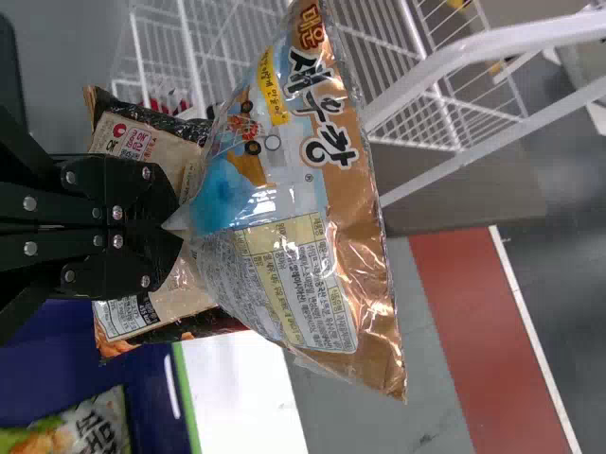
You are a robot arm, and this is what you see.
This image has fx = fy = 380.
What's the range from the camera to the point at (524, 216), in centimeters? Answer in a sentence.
The point at (524, 216) sits about 100.1 cm away.
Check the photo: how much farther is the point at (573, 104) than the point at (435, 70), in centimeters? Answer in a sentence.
The point at (573, 104) sits 14.9 cm further back.
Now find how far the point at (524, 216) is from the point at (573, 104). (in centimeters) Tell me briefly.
Roughly 64.4 cm.
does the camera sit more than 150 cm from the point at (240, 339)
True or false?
false
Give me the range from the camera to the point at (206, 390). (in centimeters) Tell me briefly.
88.6 cm.
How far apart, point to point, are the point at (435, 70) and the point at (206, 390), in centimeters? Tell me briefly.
Roughly 86.2 cm.
